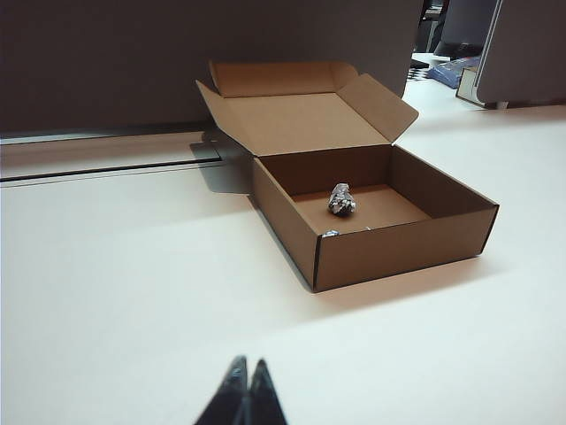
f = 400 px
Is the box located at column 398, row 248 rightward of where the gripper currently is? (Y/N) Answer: Y
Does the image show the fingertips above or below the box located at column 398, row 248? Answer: The fingertips appear below the box located at column 398, row 248 in the image.
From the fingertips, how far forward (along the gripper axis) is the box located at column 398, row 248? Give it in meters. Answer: 0.257 m or so.
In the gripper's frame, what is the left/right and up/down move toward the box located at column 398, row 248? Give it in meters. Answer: Move the gripper 0.110 m to the right and 0.137 m down.
